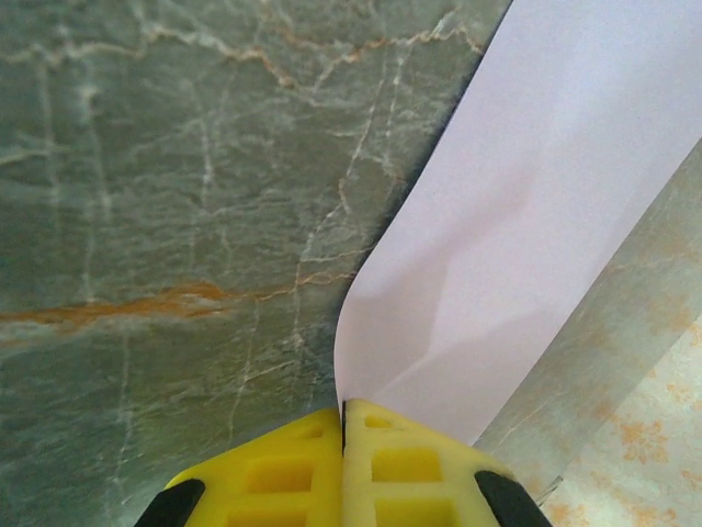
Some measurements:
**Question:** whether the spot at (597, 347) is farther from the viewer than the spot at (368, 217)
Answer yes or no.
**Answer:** yes

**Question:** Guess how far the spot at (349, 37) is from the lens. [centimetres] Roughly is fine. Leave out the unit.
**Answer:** 5

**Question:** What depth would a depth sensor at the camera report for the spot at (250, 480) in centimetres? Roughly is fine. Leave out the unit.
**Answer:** 6

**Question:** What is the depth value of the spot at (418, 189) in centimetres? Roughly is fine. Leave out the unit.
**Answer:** 7

